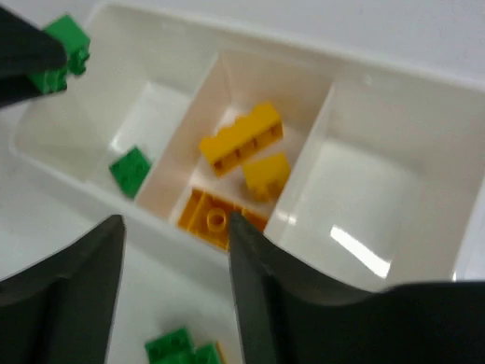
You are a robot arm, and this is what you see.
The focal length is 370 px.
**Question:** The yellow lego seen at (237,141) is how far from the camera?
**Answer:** 27.2 cm.

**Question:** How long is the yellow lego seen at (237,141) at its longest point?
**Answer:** 6.2 cm.

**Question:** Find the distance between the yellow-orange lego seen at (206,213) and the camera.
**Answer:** 25.6 cm.

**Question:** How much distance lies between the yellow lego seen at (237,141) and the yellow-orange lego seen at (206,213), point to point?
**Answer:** 5.9 cm.

